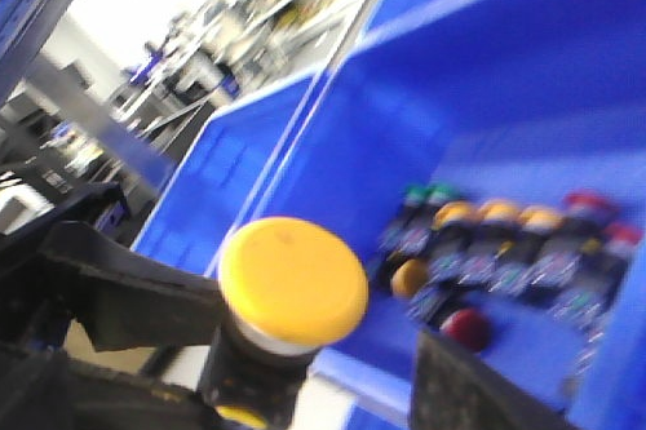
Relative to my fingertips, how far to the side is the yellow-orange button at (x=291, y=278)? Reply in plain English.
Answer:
Close to 13 mm right.
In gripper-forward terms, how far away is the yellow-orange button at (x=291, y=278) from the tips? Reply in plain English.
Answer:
37 mm ahead.
